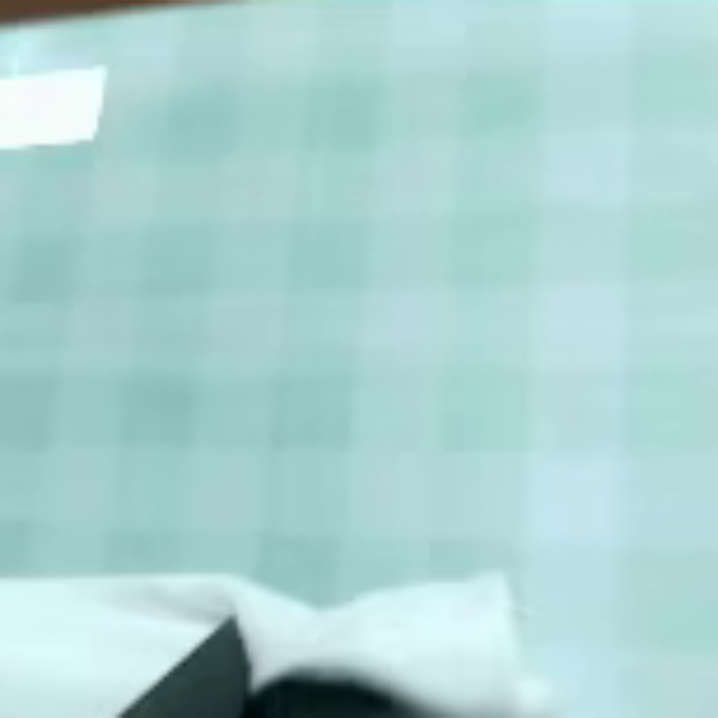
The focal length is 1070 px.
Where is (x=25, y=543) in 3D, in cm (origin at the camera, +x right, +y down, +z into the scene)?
(-15.7, 8.7, 48.8)

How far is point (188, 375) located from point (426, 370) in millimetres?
112

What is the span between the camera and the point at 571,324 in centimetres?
46.9

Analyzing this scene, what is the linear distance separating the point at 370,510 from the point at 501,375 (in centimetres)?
8.1

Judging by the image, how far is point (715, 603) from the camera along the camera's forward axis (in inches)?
16.57

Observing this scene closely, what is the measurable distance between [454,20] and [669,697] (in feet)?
1.04

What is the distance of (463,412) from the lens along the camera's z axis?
0.47 metres

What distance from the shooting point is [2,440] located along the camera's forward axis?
50.7 cm

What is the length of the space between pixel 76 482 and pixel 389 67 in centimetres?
24.8

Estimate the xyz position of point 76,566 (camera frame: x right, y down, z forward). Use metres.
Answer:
(-0.130, 0.096, 0.478)

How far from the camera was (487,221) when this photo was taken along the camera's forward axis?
0.50 meters

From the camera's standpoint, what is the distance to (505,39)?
0.52 meters

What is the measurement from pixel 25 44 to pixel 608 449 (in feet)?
1.24

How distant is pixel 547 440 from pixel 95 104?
0.29 meters

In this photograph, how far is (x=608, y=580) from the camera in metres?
0.43

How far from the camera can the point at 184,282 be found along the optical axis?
0.52m

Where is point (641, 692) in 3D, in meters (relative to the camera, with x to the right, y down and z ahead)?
(0.107, 0.128, 0.414)

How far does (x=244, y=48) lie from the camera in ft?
1.80
